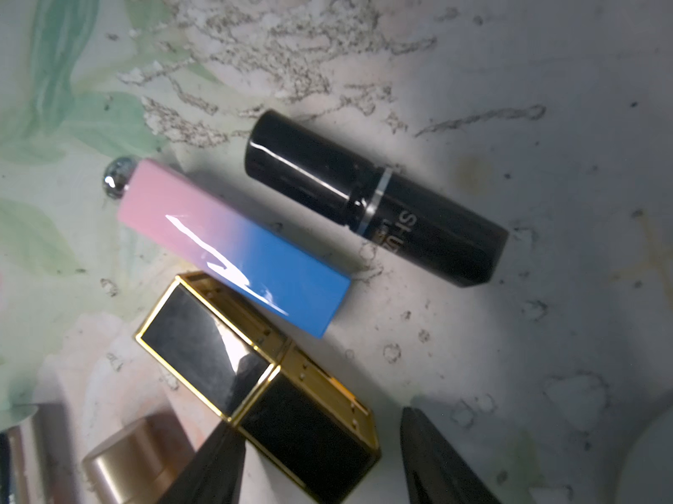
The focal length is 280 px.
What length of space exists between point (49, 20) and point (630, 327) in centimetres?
22.0

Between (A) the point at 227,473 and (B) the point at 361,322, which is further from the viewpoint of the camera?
(B) the point at 361,322

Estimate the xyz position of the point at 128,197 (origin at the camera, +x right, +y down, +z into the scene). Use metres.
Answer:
(-0.061, -0.015, 0.078)

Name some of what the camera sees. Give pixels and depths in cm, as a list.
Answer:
- counter [564,130]: 9.8 cm

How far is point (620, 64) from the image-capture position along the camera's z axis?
0.10 m

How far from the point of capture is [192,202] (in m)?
0.08

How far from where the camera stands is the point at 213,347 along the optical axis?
0.08 meters

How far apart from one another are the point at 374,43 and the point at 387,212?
5.6cm

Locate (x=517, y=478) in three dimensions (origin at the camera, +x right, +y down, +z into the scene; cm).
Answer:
(6.1, 7.2, 10.0)

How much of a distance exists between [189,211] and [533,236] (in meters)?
0.11

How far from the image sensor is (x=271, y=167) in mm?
82

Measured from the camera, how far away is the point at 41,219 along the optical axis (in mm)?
96

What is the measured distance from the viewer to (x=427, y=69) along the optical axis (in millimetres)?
96

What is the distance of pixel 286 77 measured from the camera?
3.76 inches

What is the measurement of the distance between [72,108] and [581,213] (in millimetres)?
176

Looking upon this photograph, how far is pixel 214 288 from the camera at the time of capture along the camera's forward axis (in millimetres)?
86

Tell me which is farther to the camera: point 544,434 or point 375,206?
point 544,434

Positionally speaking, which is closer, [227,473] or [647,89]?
[227,473]
